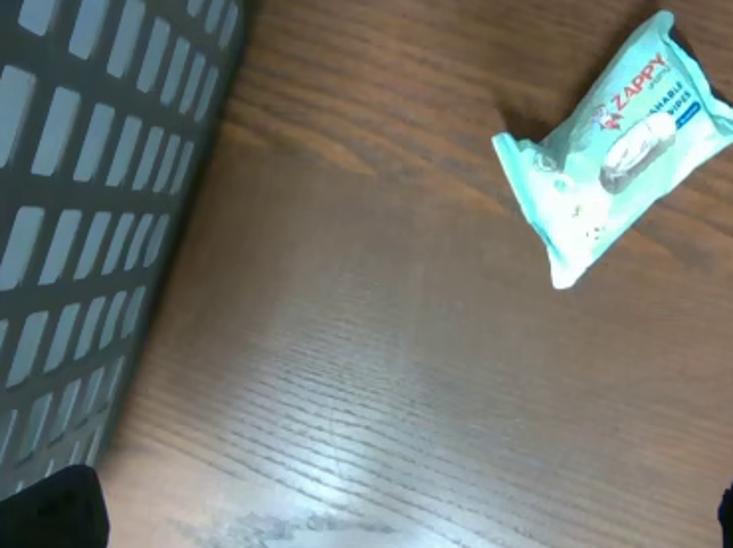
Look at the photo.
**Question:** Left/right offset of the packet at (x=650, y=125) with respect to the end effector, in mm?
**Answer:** Right by 112 millimeters

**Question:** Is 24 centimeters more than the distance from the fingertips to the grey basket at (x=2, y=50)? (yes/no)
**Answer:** Yes

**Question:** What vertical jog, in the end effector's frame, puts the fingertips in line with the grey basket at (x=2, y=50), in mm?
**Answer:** Up by 53 millimeters

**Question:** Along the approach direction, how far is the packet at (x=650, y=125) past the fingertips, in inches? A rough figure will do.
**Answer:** 9 inches

